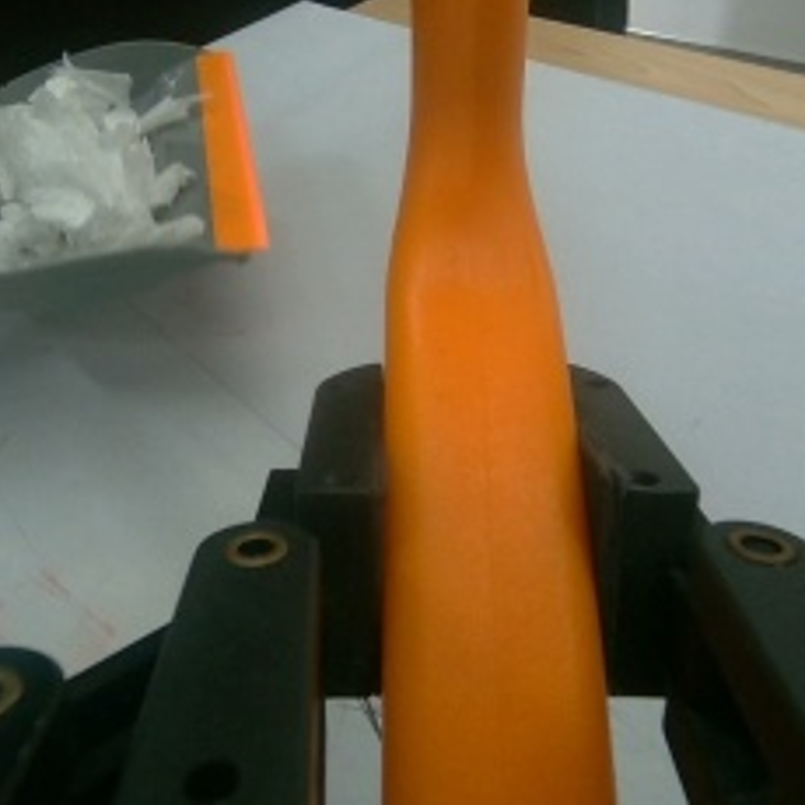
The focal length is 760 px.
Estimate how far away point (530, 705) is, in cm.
7.1
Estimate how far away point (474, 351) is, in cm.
9.2
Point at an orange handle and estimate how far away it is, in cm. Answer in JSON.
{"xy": [495, 680], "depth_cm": 7.2}
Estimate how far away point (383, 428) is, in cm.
9.2
